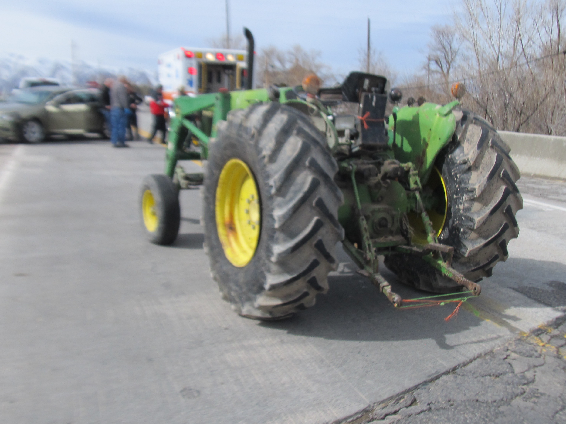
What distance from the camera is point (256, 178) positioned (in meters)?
3.56

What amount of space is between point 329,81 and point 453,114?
15.8 feet

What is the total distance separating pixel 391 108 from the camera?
5143 mm

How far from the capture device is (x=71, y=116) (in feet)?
51.1

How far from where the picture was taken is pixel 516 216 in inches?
304

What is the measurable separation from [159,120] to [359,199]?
1268cm

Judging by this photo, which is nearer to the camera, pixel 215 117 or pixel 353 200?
pixel 353 200

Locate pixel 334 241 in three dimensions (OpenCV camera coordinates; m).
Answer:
(0.33, 0.19, 3.36)

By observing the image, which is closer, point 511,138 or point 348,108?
point 348,108

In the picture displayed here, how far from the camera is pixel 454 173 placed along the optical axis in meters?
3.99

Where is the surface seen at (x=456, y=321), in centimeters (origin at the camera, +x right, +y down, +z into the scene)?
(131, 83, 399)

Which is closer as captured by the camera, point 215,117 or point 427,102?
point 427,102

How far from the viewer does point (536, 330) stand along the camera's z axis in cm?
386

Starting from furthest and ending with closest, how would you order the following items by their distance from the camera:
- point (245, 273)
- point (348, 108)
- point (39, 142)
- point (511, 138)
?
1. point (39, 142)
2. point (511, 138)
3. point (348, 108)
4. point (245, 273)

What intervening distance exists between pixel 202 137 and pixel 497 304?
129 inches

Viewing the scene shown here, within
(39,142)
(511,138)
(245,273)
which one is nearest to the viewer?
(245,273)

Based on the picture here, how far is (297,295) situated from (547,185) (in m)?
8.66

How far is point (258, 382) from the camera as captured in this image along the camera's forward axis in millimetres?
3093

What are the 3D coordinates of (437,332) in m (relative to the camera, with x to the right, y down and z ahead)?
(1.11, 0.87, 3.80)

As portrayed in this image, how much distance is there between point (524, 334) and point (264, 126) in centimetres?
238

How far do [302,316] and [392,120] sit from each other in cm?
191

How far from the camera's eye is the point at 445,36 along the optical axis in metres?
20.9

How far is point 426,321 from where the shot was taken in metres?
3.97
